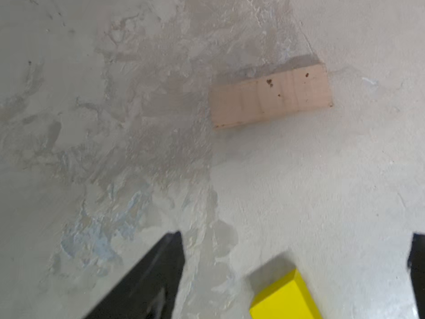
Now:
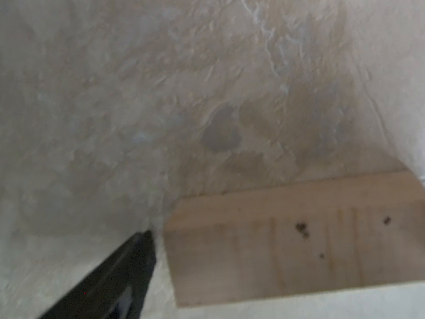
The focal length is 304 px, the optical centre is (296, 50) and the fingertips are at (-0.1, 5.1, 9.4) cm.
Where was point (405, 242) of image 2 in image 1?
[316, 85]
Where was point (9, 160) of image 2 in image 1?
[140, 78]
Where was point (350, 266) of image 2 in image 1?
[292, 99]
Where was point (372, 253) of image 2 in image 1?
[301, 92]
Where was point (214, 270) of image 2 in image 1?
[230, 107]
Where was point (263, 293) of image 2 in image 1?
[253, 117]
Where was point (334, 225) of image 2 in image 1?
[283, 79]
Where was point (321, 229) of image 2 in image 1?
[277, 82]
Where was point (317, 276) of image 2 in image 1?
[277, 106]
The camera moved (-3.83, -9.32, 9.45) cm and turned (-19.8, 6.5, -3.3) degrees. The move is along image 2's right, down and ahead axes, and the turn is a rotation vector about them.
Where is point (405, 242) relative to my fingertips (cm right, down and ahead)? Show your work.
Match in image 1: (316, 85)
Lens distortion: small
With the camera's turn undone = (316, 85) rotated by (19.8, -6.5, 3.3) degrees = (282, -21)
Shift in y = -21 - 242 = -263 px
Pixels from centre = -21 - 50 = -71 px
Depth = (focal length * move down - pixels from centre * move ahead) / shift = (304 * (-9.32) - (-71) * 9.45) / (-263) = (-2833.28 - (-670.95)) / (-263) = -2162.33 / (-263) = 8.2 cm
Right of the camera ~ 3.0 cm
Down from the camera ~ 4.9 cm
Offset = (right, down, depth) - fingertips = (3.0, 4.9, 8.2) - (-0.1, 5.1, 9.4) = (3.1, -0.2, -1.2) cm
Between the fingers? maybe
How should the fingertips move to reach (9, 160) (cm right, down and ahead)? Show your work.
Match in image 1: (140, 78)
Lens distortion: small
With the camera's turn undone = (140, 78) rotated by (19.8, -6.5, 3.3) degrees = (88, -42)
Shift in y = -42 - 160 = -202 px
Pixels from centre = -42 - 50 = -92 px
Depth = (focal length * move down - pixels from centre * move ahead) / shift = (304 * (-9.32) - (-92) * 9.45) / (-202) = (-2833.28 - (-869.4)) / (-202) = -1963.88 / (-202) = 9.7 cm
Right of the camera ~ -9.2 cm
Down from the camera ~ 3.3 cm
Offset = (right, down, depth) - fingertips = (-9.2, 3.3, 9.7) - (-0.1, 5.1, 9.4) = (-9.1, -1.8, 0.3) cm
Between the fingers? no
